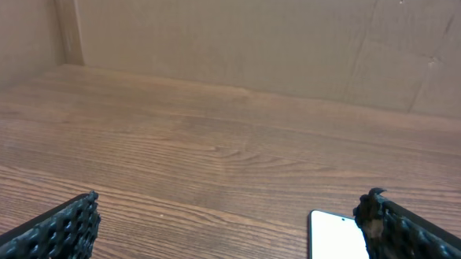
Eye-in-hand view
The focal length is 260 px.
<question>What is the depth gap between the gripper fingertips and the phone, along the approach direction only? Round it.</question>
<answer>roughly 0.12 m</answer>
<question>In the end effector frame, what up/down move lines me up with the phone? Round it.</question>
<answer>0.17 m down</answer>
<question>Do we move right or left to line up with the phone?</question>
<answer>right</answer>
